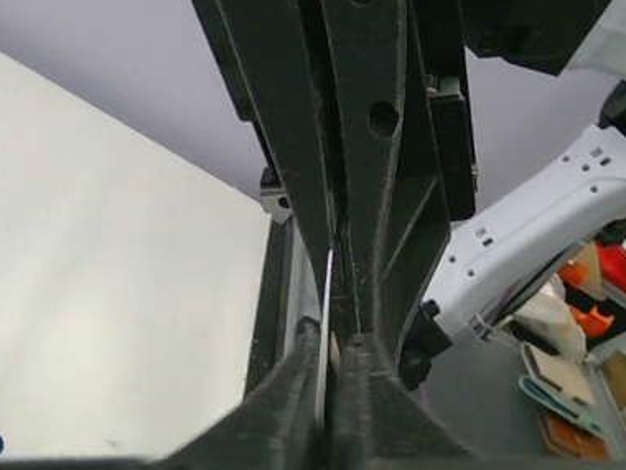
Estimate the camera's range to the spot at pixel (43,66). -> 723 mm
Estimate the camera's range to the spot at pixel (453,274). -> 491 mm
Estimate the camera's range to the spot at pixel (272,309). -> 637 mm
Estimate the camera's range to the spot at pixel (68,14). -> 697 mm
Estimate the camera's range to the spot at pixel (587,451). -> 768 mm
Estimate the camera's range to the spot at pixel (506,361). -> 852 mm
